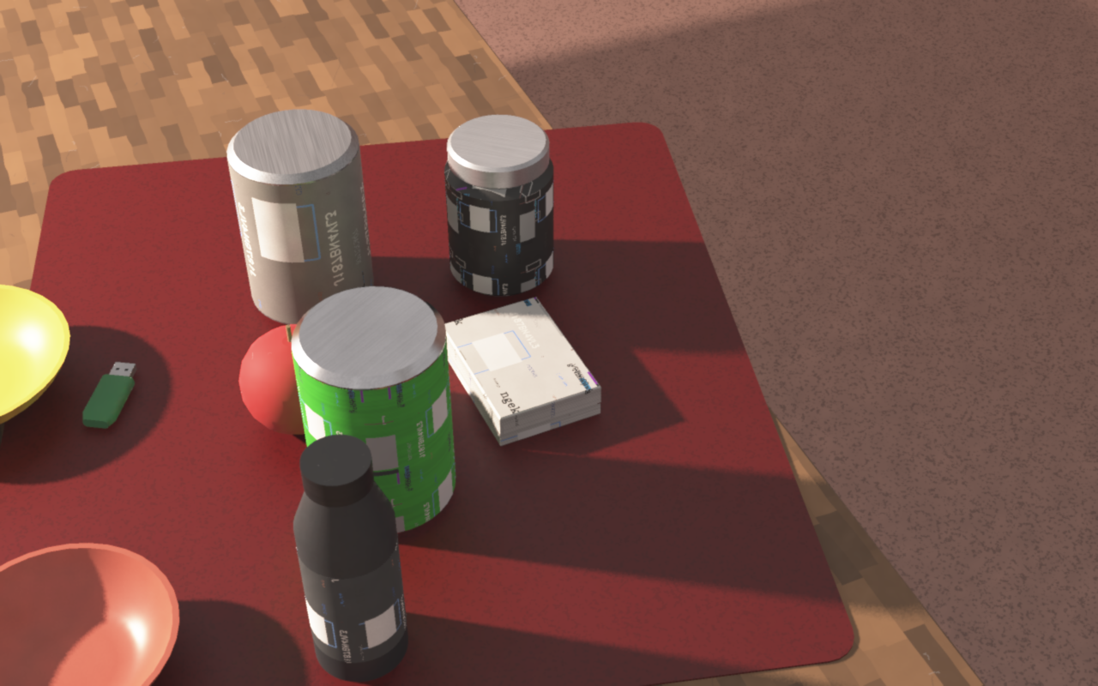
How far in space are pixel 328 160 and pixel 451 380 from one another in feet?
0.47

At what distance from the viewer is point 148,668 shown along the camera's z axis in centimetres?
66.0

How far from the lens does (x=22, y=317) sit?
840mm

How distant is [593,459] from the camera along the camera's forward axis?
77.6 cm

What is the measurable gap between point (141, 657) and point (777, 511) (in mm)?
324

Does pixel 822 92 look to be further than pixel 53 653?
Yes

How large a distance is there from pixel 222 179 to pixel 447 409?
13.55 inches

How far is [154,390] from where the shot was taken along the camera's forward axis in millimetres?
817

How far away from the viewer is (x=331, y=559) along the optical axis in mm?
611

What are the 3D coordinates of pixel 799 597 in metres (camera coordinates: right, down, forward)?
(0.123, 0.125, 0.705)

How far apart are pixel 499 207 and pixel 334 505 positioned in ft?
0.91

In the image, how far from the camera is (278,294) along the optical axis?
0.84 m

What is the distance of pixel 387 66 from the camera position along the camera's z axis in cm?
108.7

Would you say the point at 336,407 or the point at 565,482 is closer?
the point at 336,407

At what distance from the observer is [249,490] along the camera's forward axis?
75.9cm

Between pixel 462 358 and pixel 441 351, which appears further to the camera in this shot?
pixel 462 358

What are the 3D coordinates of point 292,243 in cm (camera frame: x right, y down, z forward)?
(-14.5, -5.6, 81.2)

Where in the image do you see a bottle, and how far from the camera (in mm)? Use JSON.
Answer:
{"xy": [349, 562], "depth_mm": 612}
